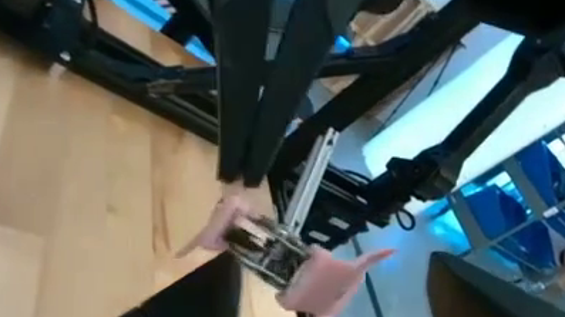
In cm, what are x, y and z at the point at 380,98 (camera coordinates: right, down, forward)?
(12.5, -7.5, 59.0)

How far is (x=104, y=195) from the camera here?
417 millimetres

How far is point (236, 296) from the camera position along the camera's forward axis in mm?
98

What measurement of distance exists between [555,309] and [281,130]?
0.205 feet

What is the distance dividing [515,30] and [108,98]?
439mm

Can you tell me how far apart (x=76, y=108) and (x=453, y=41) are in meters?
0.41

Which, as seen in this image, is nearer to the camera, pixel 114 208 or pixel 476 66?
pixel 114 208

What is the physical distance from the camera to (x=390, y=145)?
366.2 cm

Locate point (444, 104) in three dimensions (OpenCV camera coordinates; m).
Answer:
(1.230, -0.406, 3.502)

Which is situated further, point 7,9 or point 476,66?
point 476,66

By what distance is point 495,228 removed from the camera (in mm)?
3440

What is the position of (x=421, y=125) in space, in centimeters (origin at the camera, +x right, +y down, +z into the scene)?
(107.7, -24.9, 356.4)

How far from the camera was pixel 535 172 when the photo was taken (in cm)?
338.1

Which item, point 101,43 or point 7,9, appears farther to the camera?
point 101,43

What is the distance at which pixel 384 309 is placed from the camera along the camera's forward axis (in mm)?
2458

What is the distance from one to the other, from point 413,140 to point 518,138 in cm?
74.9

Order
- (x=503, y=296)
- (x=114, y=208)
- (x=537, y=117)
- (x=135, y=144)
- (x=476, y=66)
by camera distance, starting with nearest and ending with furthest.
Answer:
(x=503, y=296) < (x=114, y=208) < (x=135, y=144) < (x=537, y=117) < (x=476, y=66)

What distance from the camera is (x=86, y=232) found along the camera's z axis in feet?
1.24

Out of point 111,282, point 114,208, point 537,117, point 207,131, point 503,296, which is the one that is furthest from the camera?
point 537,117

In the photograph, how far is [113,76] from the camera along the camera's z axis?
0.51 meters

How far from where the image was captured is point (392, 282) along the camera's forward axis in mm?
2709

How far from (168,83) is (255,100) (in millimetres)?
446
